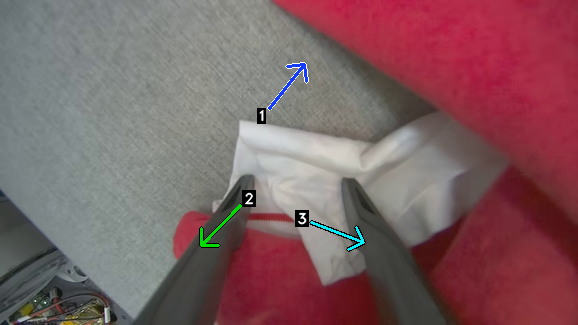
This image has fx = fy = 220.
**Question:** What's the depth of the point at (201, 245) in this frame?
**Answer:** About 70 millimetres from the camera.

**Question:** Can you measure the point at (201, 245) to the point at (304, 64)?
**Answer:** Estimated: 82 millimetres.

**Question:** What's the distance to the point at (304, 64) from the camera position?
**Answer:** It's roughly 97 millimetres from the lens.

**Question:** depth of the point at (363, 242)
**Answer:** I'd estimate 81 millimetres.

